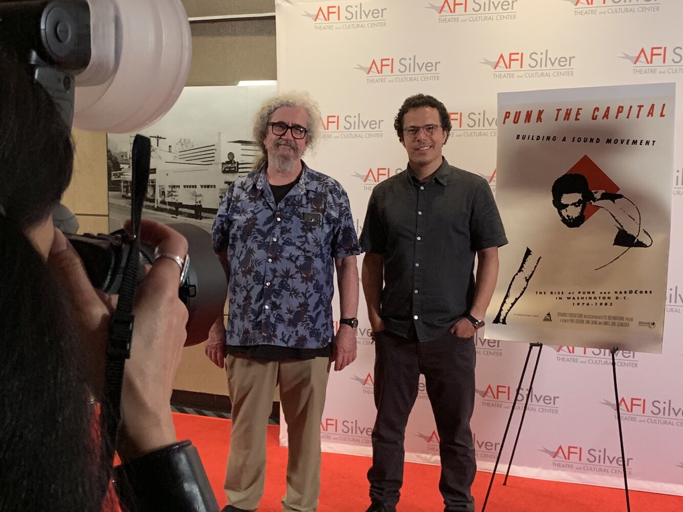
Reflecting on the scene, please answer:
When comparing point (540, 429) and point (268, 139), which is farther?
point (540, 429)

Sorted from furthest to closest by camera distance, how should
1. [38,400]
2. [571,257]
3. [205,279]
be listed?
1. [571,257]
2. [205,279]
3. [38,400]

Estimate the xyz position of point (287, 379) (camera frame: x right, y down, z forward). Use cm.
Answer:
(-21, 49, 357)

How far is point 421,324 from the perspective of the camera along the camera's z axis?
3509 mm

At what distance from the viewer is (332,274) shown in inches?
142

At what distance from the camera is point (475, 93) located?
14.3 ft

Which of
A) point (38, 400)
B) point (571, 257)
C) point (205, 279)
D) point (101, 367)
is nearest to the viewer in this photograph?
point (38, 400)

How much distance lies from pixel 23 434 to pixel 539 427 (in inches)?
161

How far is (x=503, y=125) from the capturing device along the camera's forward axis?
137 inches

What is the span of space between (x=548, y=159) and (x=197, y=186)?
243cm

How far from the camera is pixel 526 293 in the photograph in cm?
356

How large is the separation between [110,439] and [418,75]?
3.92 meters

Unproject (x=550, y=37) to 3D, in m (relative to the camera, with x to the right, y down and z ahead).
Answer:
(0.94, -0.98, 4.28)

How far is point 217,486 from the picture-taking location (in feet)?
13.7

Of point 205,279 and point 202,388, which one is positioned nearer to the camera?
point 205,279

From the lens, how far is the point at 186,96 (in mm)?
5334

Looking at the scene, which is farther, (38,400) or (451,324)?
(451,324)

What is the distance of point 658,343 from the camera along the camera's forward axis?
11.0 ft

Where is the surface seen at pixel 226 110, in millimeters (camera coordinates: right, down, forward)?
(-659, -825, 5199)

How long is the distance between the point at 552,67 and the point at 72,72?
12.3 ft

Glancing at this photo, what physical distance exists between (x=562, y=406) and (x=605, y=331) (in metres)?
0.98

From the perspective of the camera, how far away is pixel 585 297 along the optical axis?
11.4ft

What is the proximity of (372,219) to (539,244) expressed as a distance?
655mm
